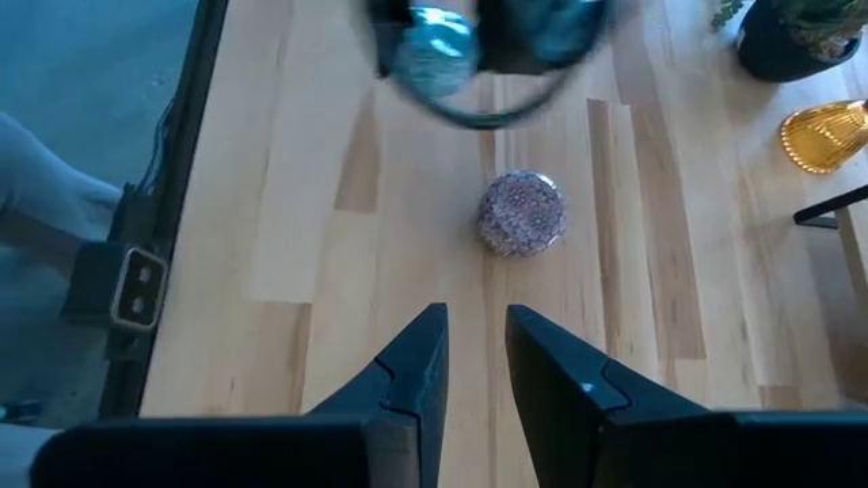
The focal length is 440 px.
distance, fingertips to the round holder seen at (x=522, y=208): 21.4cm
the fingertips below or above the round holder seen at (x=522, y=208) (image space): below
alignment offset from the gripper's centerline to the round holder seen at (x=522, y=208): right: 4.6cm, then down: 3.0cm
